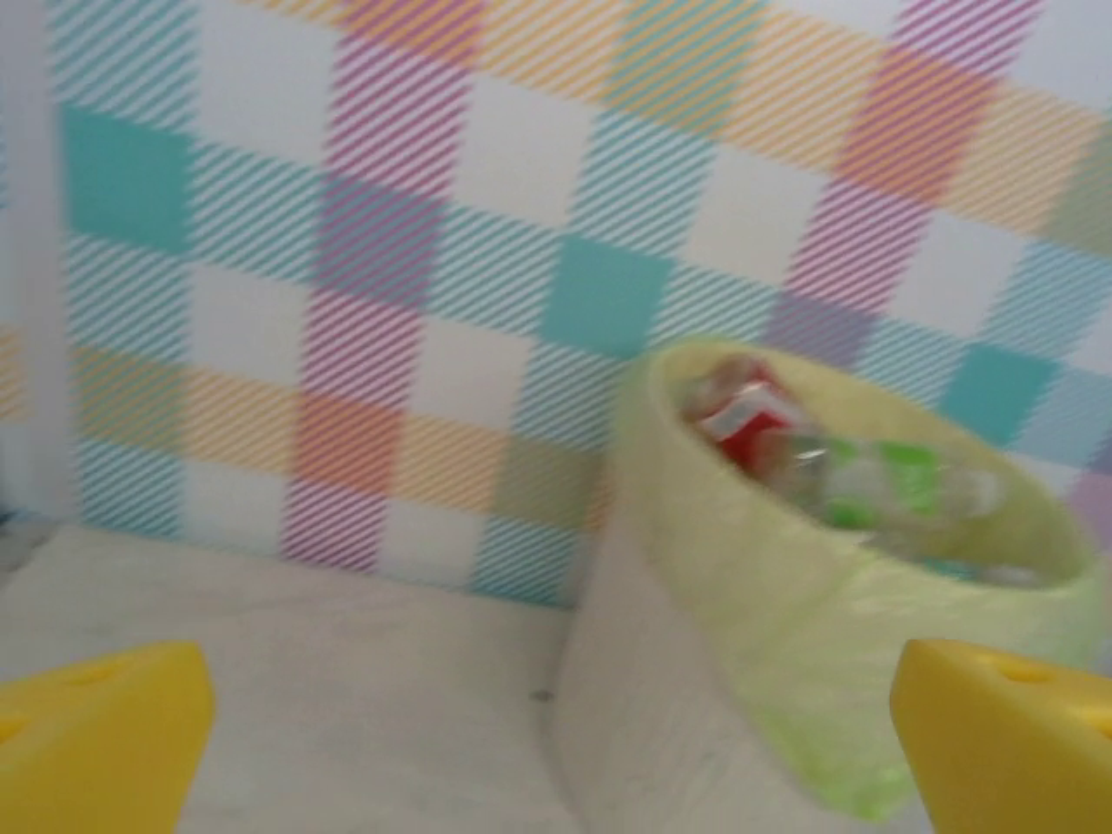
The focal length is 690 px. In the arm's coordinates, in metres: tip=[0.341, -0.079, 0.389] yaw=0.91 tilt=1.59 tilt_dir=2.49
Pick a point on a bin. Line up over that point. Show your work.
Bin: pixel (739, 633)
Going straight down, the gripper lands: below the image
Offset right in the image ≈ 0.136 m
Offset up in the image ≈ 0.189 m
Image right, in the arm's axes = (cos(yaw), sin(yaw)) = (cos(0.91), sin(0.91)) = (0.614, 0.790)
Image up, in the arm's axes = (-sin(yaw), cos(yaw)) = (-0.790, 0.614)
Move = offset right * image right + offset up * image up = 0.136 * (0.614, 0.790) + 0.189 * (-0.790, 0.614) = (-0.066, 0.223) m
New position = tip + move = (0.341, -0.079) + (-0.066, 0.223) = (0.275, 0.144) m
Distance to move = sqrt((-0.066)^2 + 0.223^2) = 0.233 m
Lined up before moving (within 0.02 m)? 0.233 >= 0.02, so no
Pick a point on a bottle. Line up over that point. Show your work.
Bottle: pixel (859, 485)
Going straight down, the gripper lands: below the image
Offset right in the image ≈ 0.215 m
Offset up in the image ≈ 0.281 m
Image right, in the arm's axes = (cos(yaw), sin(yaw)) = (cos(0.91), sin(0.91)) = (0.614, 0.790)
Image up, in the arm's axes = (-sin(yaw), cos(yaw)) = (-0.790, 0.614)
Move = offset right * image right + offset up * image up = 0.215 * (0.614, 0.790) + 0.281 * (-0.790, 0.614) = (-0.090, 0.342) m
New position = tip + move = (0.341, -0.079) + (-0.090, 0.342) = (0.251, 0.263) m
Distance to move = sqrt((-0.090)^2 + 0.342^2) = 0.354 m
Lined up before moving (within 0.02 m)? 0.354 >= 0.02, so no
